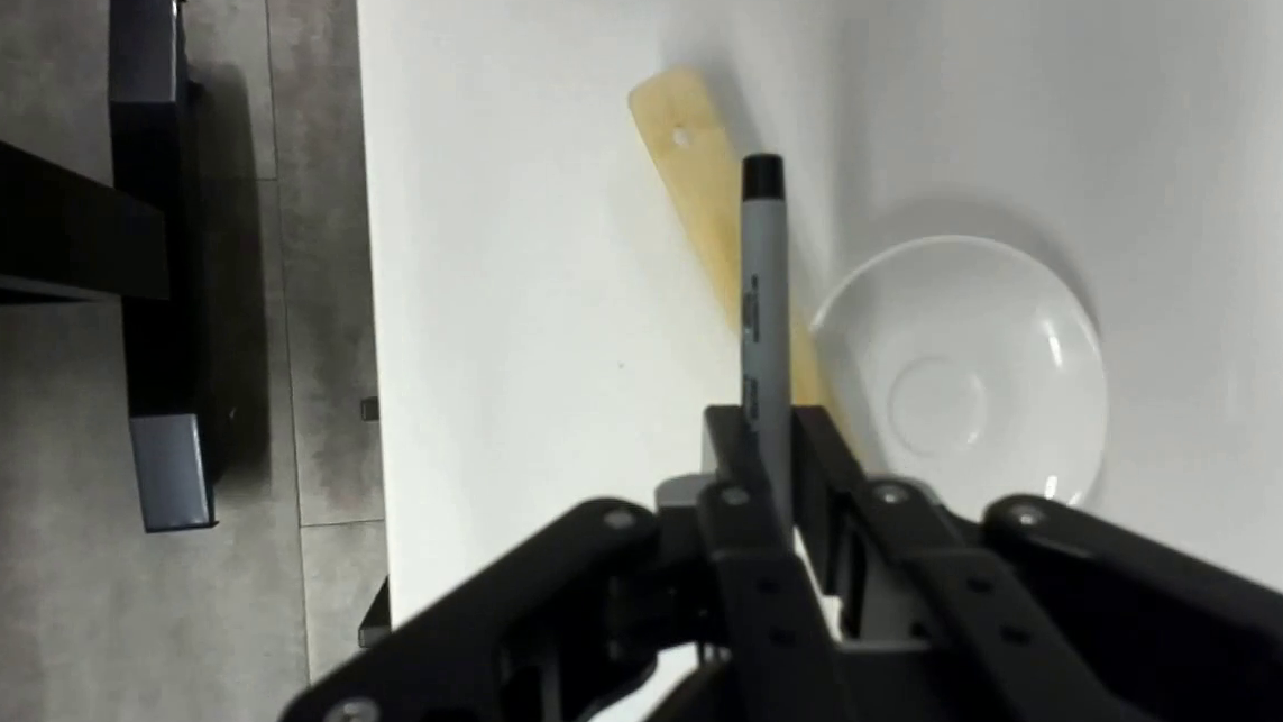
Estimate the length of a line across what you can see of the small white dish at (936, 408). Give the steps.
Physical size ≈ 10.0 cm
Opposite edges: (835, 394), (1100, 357)
Size in the image = sqrt((1100 - 835)^2 + (394 - 357)^2) = 268 px
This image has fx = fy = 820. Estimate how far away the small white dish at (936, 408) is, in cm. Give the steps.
Distance from the camera = focal length * physical size / size in the image = 820 * 10.0 / 268 = 30.6 cm
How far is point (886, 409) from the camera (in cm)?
29.3
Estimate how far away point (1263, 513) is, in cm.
32.3
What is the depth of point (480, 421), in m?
0.275
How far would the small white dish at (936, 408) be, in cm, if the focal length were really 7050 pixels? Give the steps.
Distance from the camera = focal length * physical size / size in the image = 7050 * 10.0 / 268 = 263.1 cm
